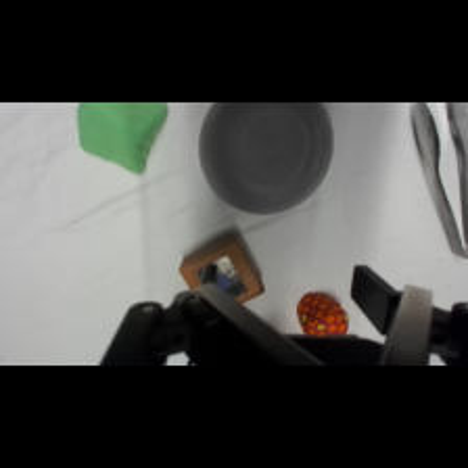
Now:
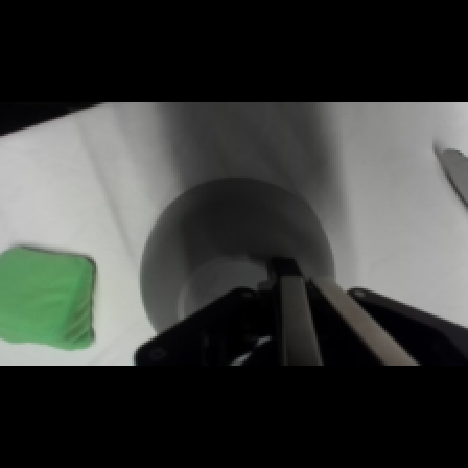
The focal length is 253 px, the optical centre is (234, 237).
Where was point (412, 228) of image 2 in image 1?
[383, 158]
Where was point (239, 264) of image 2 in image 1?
[285, 114]
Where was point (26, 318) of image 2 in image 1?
[121, 117]
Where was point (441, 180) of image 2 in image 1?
[409, 131]
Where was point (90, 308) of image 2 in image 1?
[152, 143]
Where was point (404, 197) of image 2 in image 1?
[385, 134]
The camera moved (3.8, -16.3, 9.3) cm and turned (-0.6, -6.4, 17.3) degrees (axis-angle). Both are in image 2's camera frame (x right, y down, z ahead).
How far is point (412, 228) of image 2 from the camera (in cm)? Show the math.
In image 1: (383, 158)
Lens distortion: small
With the camera's turn undone = (383, 158) rotated by (0.6, 6.4, -17.3) degrees = (390, 101)
Shift in y = 101 - 228 = -127 px
Pixels from centre = 101 - 237 = -136 px
Depth = (focal length * move down - pixels from centre * move ahead) / shift = (253 * (-16.3) - (-136) * 9.3) / (-127) = (-4123.9 - (-1264.8)) / (-127) = -2859.1 / (-127) = 22.5 cm
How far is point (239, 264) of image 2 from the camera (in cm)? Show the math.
In image 1: (285, 114)
Lens distortion: small
With the camera's turn undone = (285, 114) rotated by (0.6, 6.4, -17.3) degrees = (274, 94)
Shift in y = 94 - 264 = -170 px
Pixels from centre = 94 - 237 = -143 px
Depth = (focal length * move down - pixels from centre * move ahead) / shift = (253 * (-16.3) - (-143) * 9.3) / (-170) = (-4123.9 - (-1329.9)) / (-170) = -2794 / (-170) = 16.4 cm
